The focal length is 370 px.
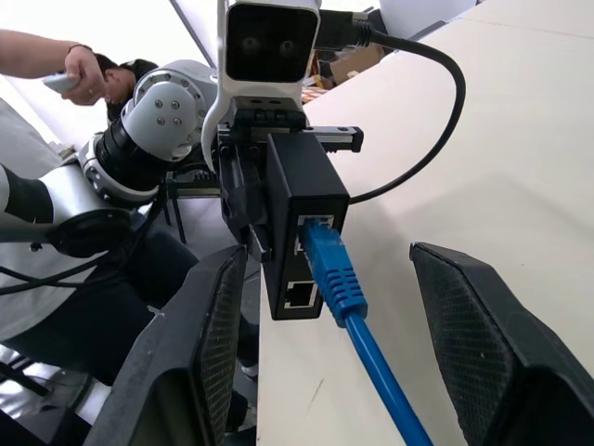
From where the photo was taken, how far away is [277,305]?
0.149 m

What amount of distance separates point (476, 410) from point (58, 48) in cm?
102.2

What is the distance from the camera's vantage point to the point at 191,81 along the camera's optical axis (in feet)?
0.830

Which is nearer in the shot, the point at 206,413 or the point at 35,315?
the point at 206,413

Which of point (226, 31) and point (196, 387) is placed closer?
point (196, 387)

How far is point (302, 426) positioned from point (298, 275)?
0.110m

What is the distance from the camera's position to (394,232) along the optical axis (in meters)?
0.277

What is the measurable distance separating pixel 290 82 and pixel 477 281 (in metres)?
0.146

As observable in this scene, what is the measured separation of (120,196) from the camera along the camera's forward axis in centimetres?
30.1

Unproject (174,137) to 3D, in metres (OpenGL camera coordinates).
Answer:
(-0.086, 0.063, -0.268)

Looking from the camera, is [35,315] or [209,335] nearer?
[209,335]

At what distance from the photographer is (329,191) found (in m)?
0.125

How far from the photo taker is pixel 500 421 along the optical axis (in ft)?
0.202

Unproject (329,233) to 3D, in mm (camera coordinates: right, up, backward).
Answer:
(13, -4, -121)

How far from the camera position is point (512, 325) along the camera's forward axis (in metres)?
0.063

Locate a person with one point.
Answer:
(88, 70)

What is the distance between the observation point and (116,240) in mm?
319

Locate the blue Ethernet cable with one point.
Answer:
(335, 274)

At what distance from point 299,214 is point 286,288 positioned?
35 millimetres
